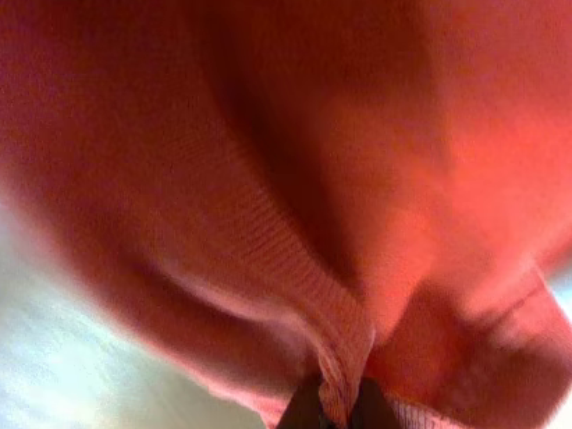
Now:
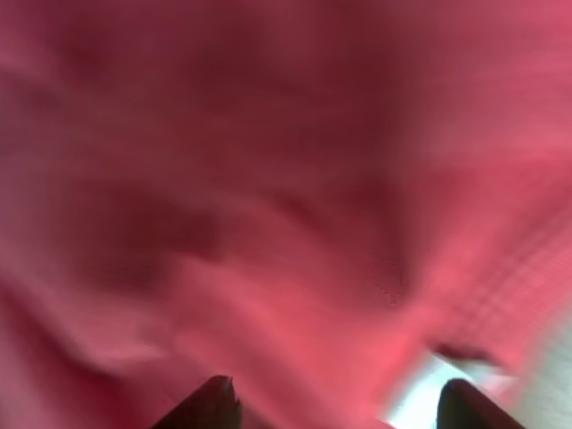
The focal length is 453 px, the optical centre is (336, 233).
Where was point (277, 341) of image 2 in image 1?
[404, 227]
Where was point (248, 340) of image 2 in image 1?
[364, 217]
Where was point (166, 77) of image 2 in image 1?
out of view
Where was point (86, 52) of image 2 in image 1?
out of view
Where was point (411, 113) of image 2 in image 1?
out of view
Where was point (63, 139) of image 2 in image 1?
out of view
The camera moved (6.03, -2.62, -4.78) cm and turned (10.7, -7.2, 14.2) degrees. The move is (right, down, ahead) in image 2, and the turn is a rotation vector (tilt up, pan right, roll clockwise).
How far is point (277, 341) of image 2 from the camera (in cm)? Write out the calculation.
Same point in image 1: (404, 227)
Lens distortion: small
With the camera's turn undone = (404, 227) rotated by (-10.7, 7.2, -14.2) degrees = (471, 288)
Disparity in x = 471 - 277 = 194 px
Pixels from centre = 471 - 336 = 135 px
Depth = (focal length * move right - pixels from centre * move ahead) / disparity = (453 * 6.03 - 135 * (-4.78)) / 194 = (2731.59 - (-645.3)) / 194 = 3376.89 / 194 = 17.4 cm
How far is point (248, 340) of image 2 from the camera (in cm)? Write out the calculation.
Same point in image 1: (364, 217)
Lens distortion: small
With the camera's turn undone = (364, 217) rotated by (-10.7, 7.2, -14.2) degrees = (428, 288)
Disparity in x = 428 - 248 = 180 px
Pixels from centre = 428 - 336 = 92 px
Depth = (focal length * move right - pixels from centre * move ahead) / disparity = (453 * 6.03 - 92 * (-4.78)) / 180 = (2731.59 - (-439.76)) / 180 = 3171.35 / 180 = 17.6 cm
